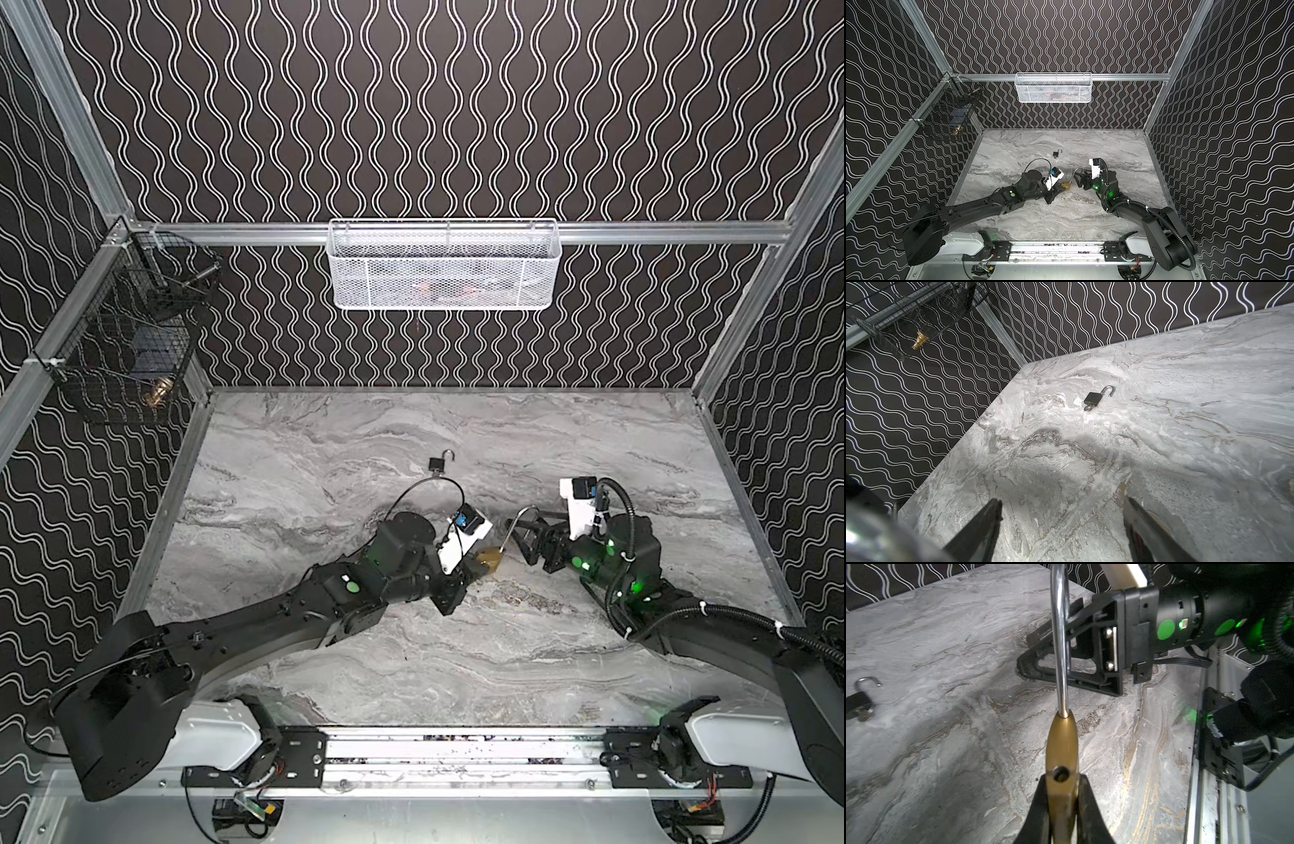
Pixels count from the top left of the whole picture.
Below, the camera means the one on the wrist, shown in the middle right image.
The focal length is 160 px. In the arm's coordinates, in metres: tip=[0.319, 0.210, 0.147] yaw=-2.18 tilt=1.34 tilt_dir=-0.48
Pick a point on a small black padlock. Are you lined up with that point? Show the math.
Small black padlock: pixel (1093, 398)
Spot straight below the gripper: (1119, 552)
Gap right in the image ~ 0.017 m (as if seen from straight overhead; perspective puts the point's pixel left of the landing spot)
Gap up in the image ~ 0.247 m
Image right, in the arm's axes = (cos(yaw), sin(yaw)) = (cos(-2.18), sin(-2.18)) = (-0.572, -0.820)
Image up, in the arm's axes = (-sin(yaw), cos(yaw)) = (0.820, -0.572)
Move = gap right * image right + gap up * image up = 0.017 * (-0.572, -0.820) + 0.247 * (0.820, -0.572) = (0.193, -0.155) m
Target = tip + move = (0.319, 0.210) + (0.193, -0.155) = (0.512, 0.055) m
Distance to move = sqrt(0.193**2 + (-0.155)**2) = 0.248 m
Lined up (within 0.02 m)? 0.248 >= 0.02, so no
